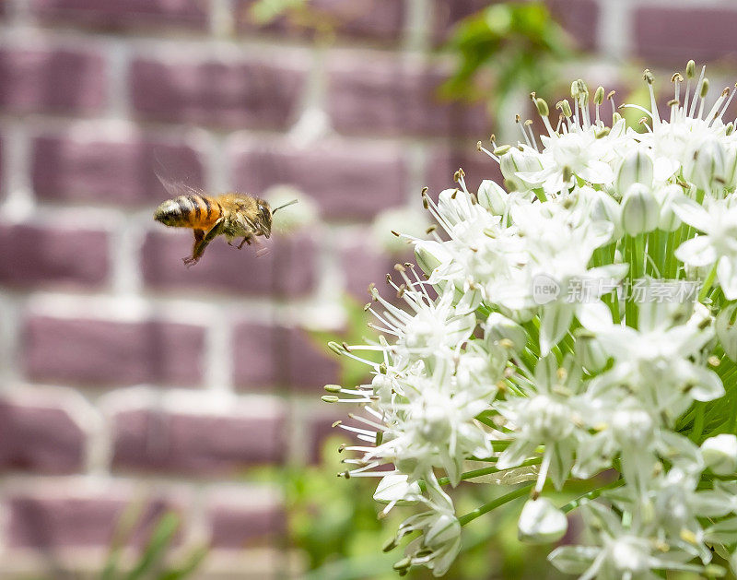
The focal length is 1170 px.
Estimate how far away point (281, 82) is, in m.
0.20
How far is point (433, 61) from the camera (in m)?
0.20
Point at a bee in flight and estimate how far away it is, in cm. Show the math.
Location: (215, 215)
Opposite edges: (156, 209), (270, 222)
Apparent span = √((270 - 156)² + (222 - 209)²) = 115 px
Physical span ≈ 1.4 cm
Distance = focal length × physical span / apparent span = 1170 × 1.4 / 115 = 14.2 cm
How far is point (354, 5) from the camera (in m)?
0.20
